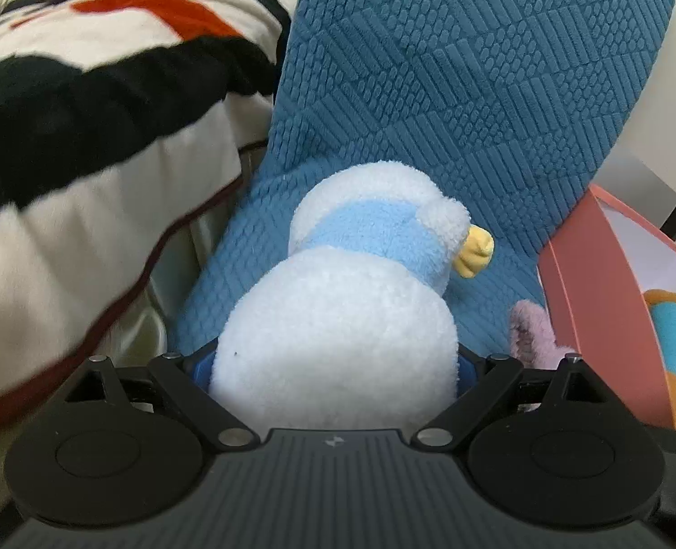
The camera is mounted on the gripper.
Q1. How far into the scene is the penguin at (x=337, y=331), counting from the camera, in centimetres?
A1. 9.1 centimetres

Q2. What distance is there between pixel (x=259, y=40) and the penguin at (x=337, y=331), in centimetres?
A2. 38.9 centimetres

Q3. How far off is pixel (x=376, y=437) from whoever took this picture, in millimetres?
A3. 62 millimetres

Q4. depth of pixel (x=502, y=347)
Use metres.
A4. 0.292 metres

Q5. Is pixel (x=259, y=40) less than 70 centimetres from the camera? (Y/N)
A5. Y

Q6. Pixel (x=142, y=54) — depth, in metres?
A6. 0.181 metres

